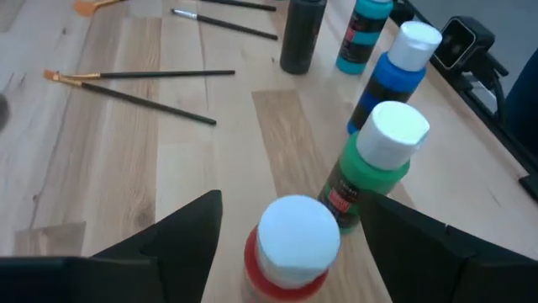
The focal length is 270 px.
Sideways adjustment for the white-capped red paint bottle at (290,247)?

Left by 4 mm

Up or down, and how much, to bring the fingers in line with the white-capped red paint bottle at (290,247) in the wrist camera picture?

Down by 2 mm

how far away is the white-capped red paint bottle at (290,247) from the camera in this shot
[1] 86 mm
[2] 45 mm
[3] 166 mm
[4] 23 mm

[1]

